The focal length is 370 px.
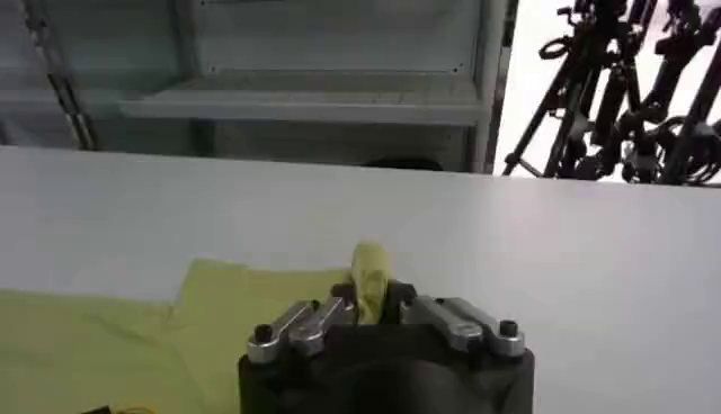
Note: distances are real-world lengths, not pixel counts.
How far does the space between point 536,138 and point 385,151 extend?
45.6 centimetres

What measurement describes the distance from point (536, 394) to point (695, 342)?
0.310 feet

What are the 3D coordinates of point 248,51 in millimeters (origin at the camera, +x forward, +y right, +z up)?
(1180, -371, 519)

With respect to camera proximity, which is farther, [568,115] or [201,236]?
[568,115]

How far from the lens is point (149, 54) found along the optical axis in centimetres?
105.1

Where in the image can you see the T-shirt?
(371, 270)

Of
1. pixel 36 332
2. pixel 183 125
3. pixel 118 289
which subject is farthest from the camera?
pixel 183 125

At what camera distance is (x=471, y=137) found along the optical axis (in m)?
1.13

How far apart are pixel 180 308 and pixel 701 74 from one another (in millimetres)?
1069

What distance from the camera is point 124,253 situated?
268mm

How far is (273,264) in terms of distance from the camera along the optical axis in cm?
25.2

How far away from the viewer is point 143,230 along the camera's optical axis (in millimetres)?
295

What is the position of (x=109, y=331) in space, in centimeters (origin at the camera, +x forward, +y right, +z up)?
(20.5, -14.2, -6.5)

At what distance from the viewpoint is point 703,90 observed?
0.80 meters

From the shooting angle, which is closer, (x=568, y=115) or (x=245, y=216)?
(x=245, y=216)

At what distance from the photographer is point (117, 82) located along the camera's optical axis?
955 millimetres

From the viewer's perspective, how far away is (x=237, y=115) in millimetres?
905

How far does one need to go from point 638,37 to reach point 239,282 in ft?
2.75
